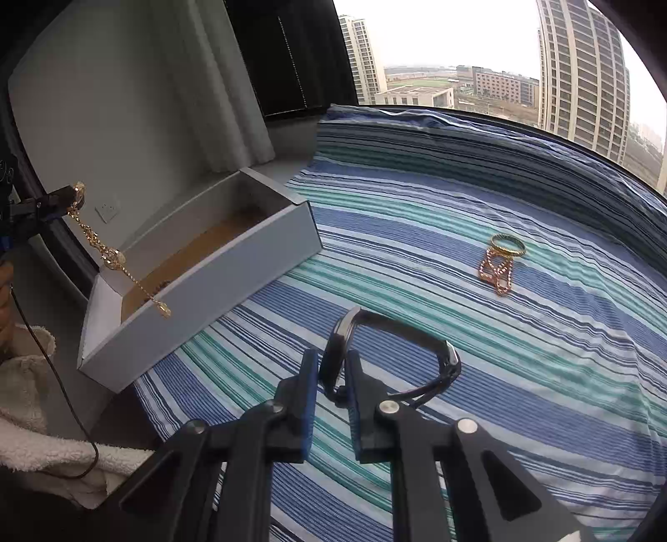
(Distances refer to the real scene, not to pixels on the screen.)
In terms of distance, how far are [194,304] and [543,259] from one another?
1.875 ft

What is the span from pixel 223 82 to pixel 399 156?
638 mm

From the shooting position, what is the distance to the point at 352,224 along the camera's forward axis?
47.0 centimetres

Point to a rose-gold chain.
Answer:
(502,259)

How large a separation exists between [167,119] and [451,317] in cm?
118.3

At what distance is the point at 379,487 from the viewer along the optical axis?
0.20 m

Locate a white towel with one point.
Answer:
(25, 417)

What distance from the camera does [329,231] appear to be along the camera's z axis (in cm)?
47.3

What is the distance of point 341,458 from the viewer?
0.23 m

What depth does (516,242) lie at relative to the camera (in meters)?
0.35

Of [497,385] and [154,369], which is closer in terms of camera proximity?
[497,385]

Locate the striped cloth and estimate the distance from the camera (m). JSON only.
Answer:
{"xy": [459, 200], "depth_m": 0.455}

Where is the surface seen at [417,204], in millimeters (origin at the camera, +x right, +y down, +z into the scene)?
(173, -166, 471)

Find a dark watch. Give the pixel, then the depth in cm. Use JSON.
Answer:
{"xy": [396, 350], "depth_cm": 29.5}

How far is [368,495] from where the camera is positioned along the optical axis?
193 mm

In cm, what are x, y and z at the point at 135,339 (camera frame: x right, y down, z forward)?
(-30.5, 8.0, 30.9)

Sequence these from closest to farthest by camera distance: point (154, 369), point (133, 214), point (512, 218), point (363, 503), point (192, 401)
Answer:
point (363, 503) → point (192, 401) → point (154, 369) → point (512, 218) → point (133, 214)

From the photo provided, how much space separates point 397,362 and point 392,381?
0.081 feet

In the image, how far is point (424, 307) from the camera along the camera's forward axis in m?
0.32

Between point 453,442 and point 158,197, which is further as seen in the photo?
point 158,197

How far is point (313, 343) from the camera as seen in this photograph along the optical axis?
0.33 m
